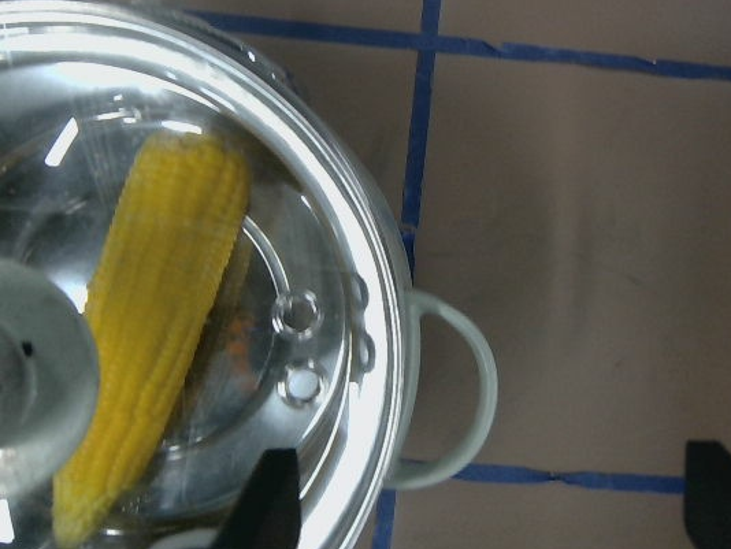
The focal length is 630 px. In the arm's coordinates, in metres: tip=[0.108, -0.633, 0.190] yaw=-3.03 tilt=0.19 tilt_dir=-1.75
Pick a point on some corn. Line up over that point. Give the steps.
Corn: pixel (181, 208)
Going straight down, the gripper lands at: (445, 365)
Error right in the picture ≈ -0.109 m
Error up in the picture ≈ 0.077 m
Picture right, in the arm's axes = (cos(yaw), sin(yaw)) = (cos(-3.03), sin(-3.03)) = (-0.994, -0.111)
Picture up, in the arm's axes = (-sin(yaw), cos(yaw)) = (0.111, -0.994)
Move = error right · picture right + error up · picture up = -0.109 · (-0.994, -0.111) + 0.077 · (0.111, -0.994) = (0.117, -0.064) m
New position = tip + move = (0.108, -0.633) + (0.117, -0.064) = (0.225, -0.697) m
Distance to move = √(0.117² + (-0.064)²) = 0.133 m
Lined up before moving (within 0.02 m)? 0.133 ≥ 0.02, so no
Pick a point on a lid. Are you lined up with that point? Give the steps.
Lid: pixel (223, 249)
Going straight down, the gripper lands at: (445, 365)
Error right in the picture ≈ -0.098 m
Error up in the picture ≈ 0.061 m
Picture right, in the arm's axes = (cos(yaw), sin(yaw)) = (cos(-3.03), sin(-3.03)) = (-0.994, -0.111)
Picture up, in the arm's axes = (-sin(yaw), cos(yaw)) = (0.111, -0.994)
Move = error right · picture right + error up · picture up = -0.098 · (-0.994, -0.111) + 0.061 · (0.111, -0.994) = (0.104, -0.050) m
New position = tip + move = (0.108, -0.633) + (0.104, -0.050) = (0.212, -0.683) m
Distance to move = √(0.104² + (-0.050)²) = 0.115 m
Lined up (within 0.02 m)? 0.115 ≥ 0.02, so no
